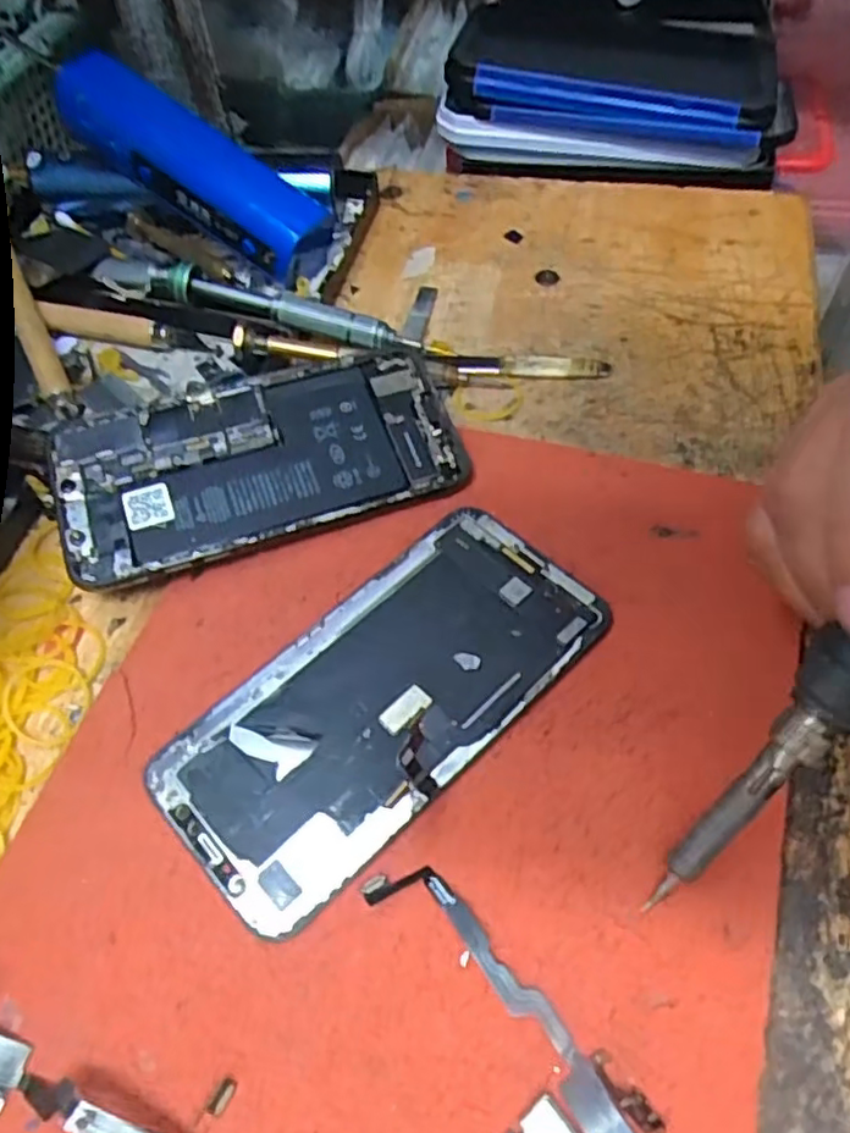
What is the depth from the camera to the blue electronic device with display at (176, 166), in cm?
34.0
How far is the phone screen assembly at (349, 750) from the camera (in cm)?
23.5
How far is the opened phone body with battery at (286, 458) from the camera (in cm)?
27.7
